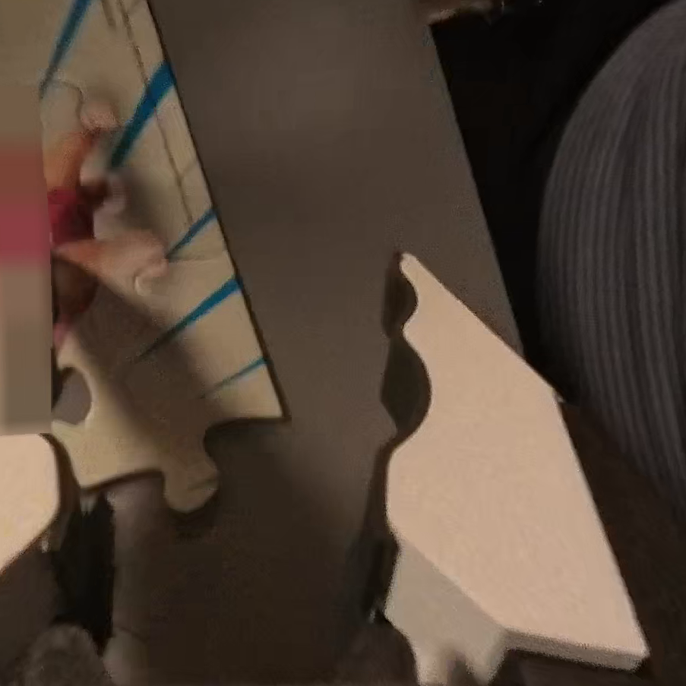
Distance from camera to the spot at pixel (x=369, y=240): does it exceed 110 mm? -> yes
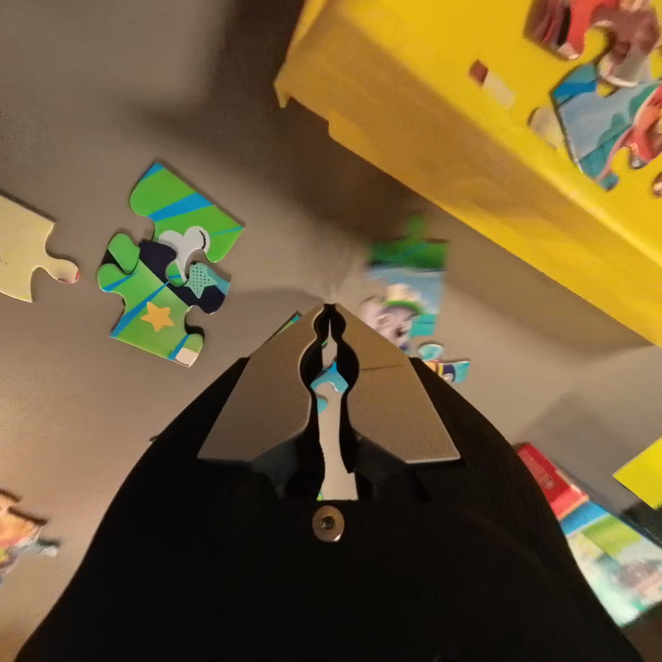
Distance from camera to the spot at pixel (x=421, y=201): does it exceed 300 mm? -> no
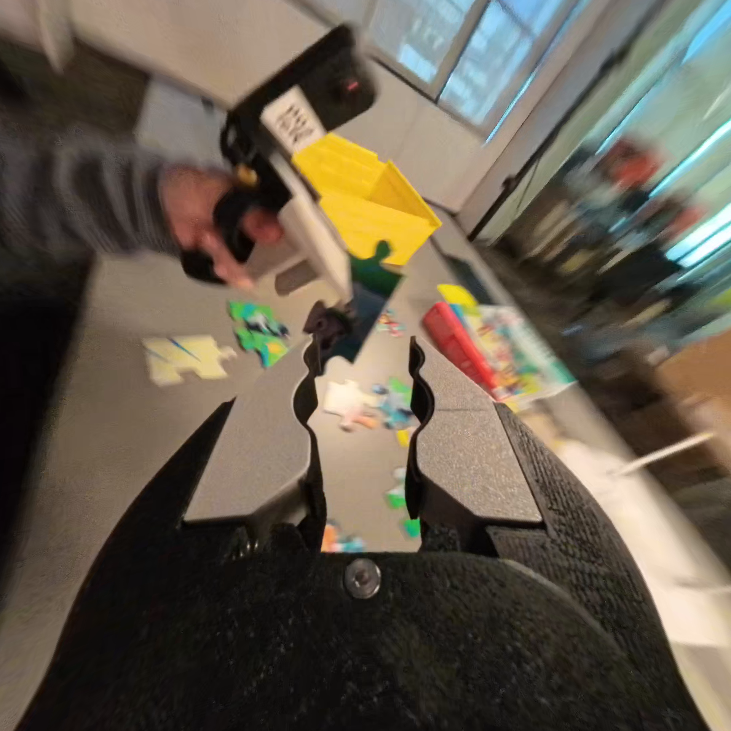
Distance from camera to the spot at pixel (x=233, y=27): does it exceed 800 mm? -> yes
